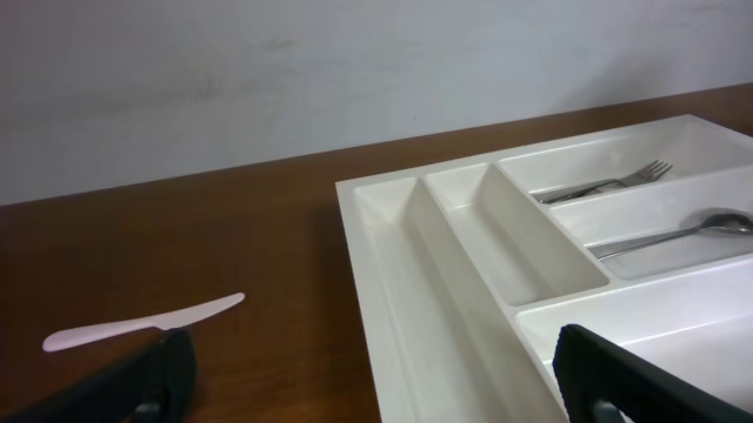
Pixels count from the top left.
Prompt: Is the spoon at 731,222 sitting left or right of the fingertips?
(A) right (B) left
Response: A

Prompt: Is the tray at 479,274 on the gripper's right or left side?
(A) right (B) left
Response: A

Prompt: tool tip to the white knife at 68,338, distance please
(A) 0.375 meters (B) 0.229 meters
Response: A

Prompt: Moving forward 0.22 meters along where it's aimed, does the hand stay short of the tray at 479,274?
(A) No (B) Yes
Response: A

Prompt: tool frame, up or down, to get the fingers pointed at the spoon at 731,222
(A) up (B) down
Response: B

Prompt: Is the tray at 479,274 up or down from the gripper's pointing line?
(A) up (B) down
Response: B

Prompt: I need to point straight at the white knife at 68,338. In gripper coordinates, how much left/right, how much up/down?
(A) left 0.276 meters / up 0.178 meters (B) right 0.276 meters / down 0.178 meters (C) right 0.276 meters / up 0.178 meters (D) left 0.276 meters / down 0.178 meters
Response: D

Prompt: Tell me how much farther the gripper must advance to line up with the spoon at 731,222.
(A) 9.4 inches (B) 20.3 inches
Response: A

